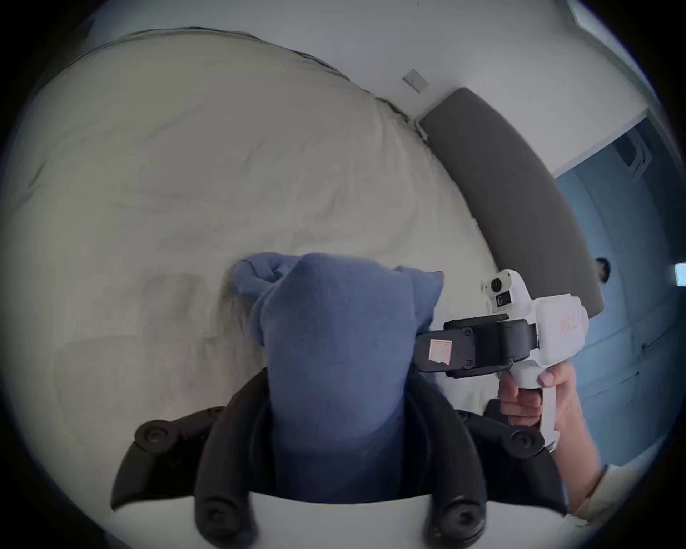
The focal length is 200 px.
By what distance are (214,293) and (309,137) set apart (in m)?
0.285

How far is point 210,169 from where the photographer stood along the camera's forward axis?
0.499ft

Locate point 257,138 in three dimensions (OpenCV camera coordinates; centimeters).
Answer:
(-10.9, -17.4, 20.5)

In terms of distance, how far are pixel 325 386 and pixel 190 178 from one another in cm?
19.6

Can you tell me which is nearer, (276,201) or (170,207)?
(170,207)

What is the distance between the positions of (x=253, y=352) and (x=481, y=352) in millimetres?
181

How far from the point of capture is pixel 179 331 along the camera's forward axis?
10.1 cm

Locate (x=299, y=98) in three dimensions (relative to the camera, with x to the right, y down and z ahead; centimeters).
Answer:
(-9.6, -38.6, 32.5)

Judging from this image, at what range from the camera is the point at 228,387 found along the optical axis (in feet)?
0.356

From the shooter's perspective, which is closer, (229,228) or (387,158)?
(229,228)

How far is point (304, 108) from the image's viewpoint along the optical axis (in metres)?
0.317

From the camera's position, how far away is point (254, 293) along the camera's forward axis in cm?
13.2

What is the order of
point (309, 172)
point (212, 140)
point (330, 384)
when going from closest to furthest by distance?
point (330, 384) → point (212, 140) → point (309, 172)

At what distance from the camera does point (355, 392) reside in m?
0.064

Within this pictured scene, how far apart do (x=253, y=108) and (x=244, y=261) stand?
264 millimetres

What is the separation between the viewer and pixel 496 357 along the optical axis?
0.431ft

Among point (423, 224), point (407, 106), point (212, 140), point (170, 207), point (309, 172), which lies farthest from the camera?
point (407, 106)

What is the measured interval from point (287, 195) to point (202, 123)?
0.151 meters

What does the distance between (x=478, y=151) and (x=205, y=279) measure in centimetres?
127.3

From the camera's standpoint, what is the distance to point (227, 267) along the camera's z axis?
0.455ft

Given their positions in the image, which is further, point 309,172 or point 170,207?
point 309,172

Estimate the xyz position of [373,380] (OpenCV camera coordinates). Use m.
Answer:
(0.011, 0.039, 0.068)

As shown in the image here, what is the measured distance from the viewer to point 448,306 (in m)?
0.361
